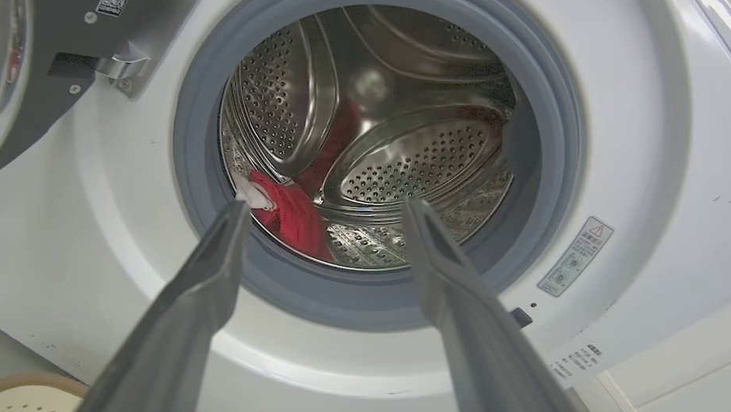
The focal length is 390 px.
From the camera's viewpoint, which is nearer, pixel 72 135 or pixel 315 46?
pixel 72 135

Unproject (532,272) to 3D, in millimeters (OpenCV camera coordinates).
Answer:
(152, 61, 370)

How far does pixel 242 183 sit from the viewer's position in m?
0.45

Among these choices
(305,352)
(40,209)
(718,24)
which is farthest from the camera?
(305,352)

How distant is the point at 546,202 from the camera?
331 mm

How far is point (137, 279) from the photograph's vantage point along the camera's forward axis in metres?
0.37

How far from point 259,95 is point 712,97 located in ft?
2.00

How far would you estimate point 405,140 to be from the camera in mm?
721

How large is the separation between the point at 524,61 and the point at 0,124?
297 millimetres

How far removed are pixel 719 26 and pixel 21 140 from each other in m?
0.47

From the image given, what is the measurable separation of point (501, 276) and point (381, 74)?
0.41m

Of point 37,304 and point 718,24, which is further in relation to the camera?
point 37,304

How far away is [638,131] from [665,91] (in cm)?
3.2

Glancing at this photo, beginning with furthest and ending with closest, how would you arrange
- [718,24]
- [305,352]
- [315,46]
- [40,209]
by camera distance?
[315,46] → [305,352] → [40,209] → [718,24]

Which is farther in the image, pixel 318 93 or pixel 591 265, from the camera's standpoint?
pixel 318 93

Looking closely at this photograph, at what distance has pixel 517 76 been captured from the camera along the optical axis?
28.5 cm

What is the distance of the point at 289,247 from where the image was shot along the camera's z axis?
468mm

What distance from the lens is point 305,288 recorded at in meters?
0.41

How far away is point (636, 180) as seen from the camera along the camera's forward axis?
0.32m

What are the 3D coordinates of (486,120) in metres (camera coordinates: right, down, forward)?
(0.215, -0.153, 0.705)

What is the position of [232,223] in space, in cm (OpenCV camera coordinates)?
(-3.4, 0.5, 9.7)

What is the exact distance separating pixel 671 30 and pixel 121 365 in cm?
33.5

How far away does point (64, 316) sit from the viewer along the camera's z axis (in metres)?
0.41
